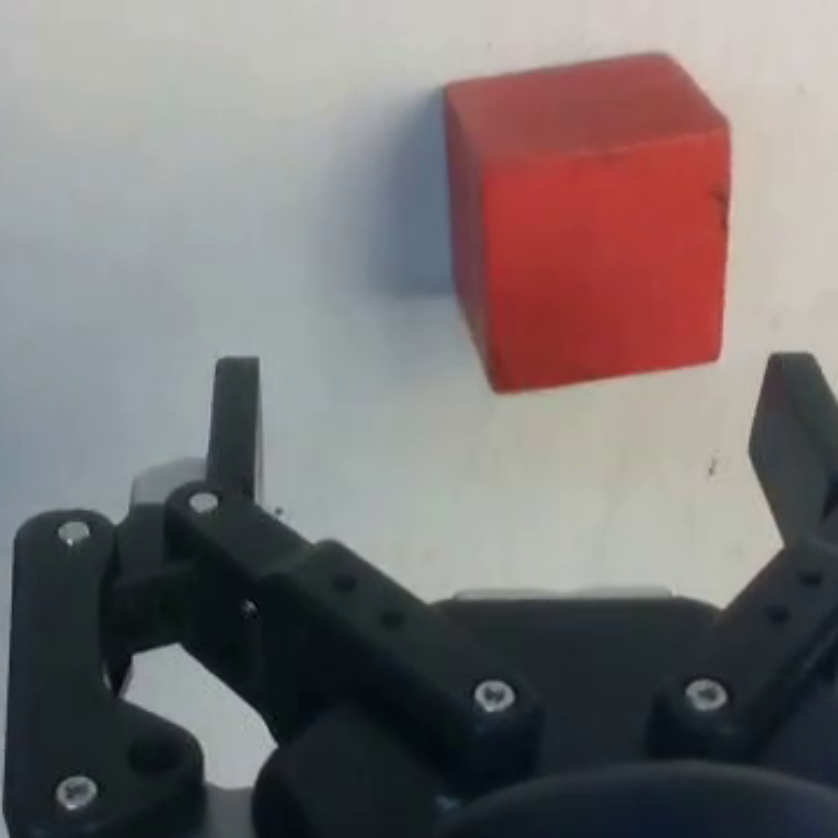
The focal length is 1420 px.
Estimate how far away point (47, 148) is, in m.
0.304
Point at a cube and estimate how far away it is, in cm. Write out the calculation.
Pixel: (586, 218)
Opposite edges: (573, 65), (615, 378)
Apparent size = sqrt((615 - 573)**2 + (378 - 65)**2) = 316 px
Real size ~ 6.6 cm
Distance = focal length * real size / apparent size = 1420 * 6.6 / 316 = 29.7 cm
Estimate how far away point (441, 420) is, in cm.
35.2
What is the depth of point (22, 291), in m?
0.322
